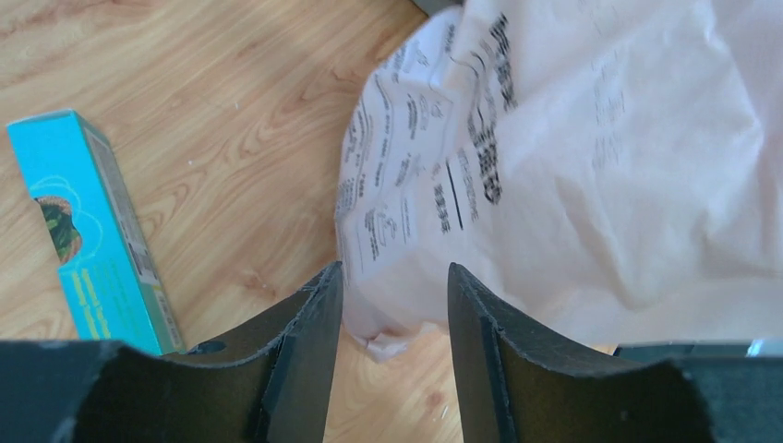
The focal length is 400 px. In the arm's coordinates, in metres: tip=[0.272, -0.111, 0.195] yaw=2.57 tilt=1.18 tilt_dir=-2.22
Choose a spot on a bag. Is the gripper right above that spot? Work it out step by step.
Bag: at (561, 161)
Going straight down, the gripper lands at: (369, 295)
Gap right in the picture ≈ 0.059 m
Gap up in the picture ≈ 0.041 m
Picture right, in the arm's axes = (cos(yaw), sin(yaw)) = (cos(2.57), sin(2.57)) = (-0.841, 0.541)
Picture up, in the arm's axes = (-sin(yaw), cos(yaw)) = (-0.541, -0.841)
Move = gap right × picture right + gap up × picture up = 0.059 × (-0.841, 0.541) + 0.041 × (-0.541, -0.841) = (-0.072, -0.003) m
New position = tip + move = (0.272, -0.111) + (-0.072, -0.003) = (0.200, -0.114) m
Distance to move = √((-0.072)² + (-0.003)²) = 0.072 m
Lined up (within 0.02 m)? 0.072 ≥ 0.02, so no
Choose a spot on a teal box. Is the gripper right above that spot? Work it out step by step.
Teal box: at (113, 288)
Going straight down, the gripper lands at: (369, 295)
Gap right in the picture ≈ -0.157 m
Gap up in the picture ≈ 0.006 m
Picture right, in the arm's axes = (cos(yaw), sin(yaw)) = (cos(2.57), sin(2.57)) = (-0.841, 0.541)
Picture up, in the arm's axes = (-sin(yaw), cos(yaw)) = (-0.541, -0.841)
Move = gap right × picture right + gap up × picture up = -0.157 × (-0.841, 0.541) + 0.006 × (-0.541, -0.841) = (0.129, -0.090) m
New position = tip + move = (0.272, -0.111) + (0.129, -0.090) = (0.401, -0.201) m
Distance to move = √(0.129² + (-0.090)²) = 0.157 m
Lined up (within 0.02 m)? 0.157 ≥ 0.02, so no
